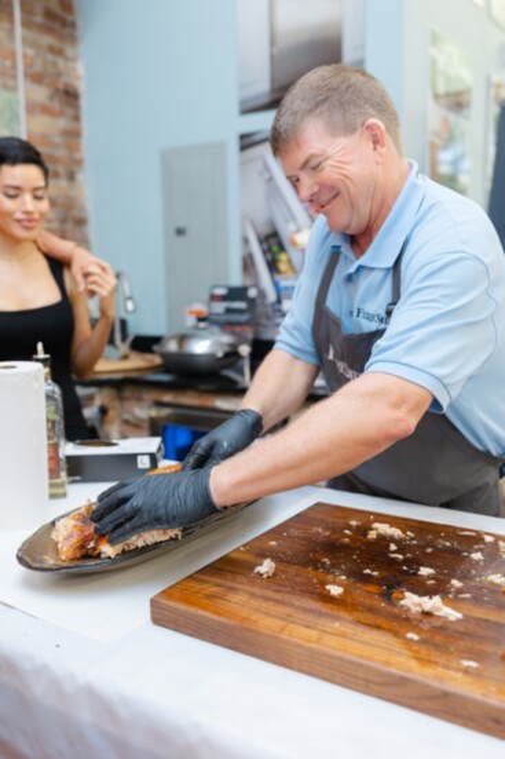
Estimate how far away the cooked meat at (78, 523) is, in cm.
113.8
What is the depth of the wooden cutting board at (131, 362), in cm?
335.2
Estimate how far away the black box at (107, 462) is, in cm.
159.8
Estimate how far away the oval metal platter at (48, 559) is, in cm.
112.4
